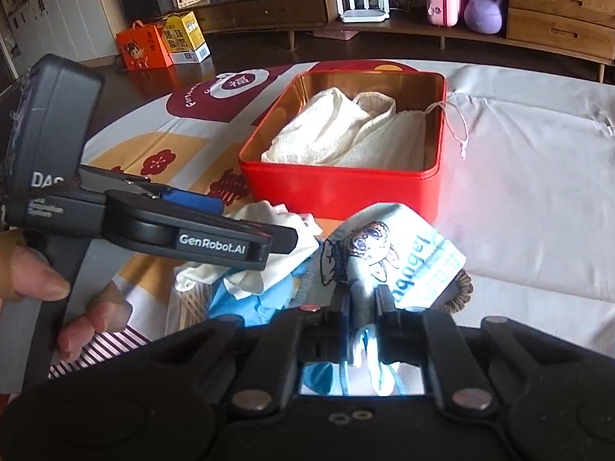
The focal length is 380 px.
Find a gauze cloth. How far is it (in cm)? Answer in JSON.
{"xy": [336, 131], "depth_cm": 36.1}
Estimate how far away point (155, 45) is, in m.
1.91
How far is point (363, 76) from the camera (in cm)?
42.7
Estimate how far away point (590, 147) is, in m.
0.38
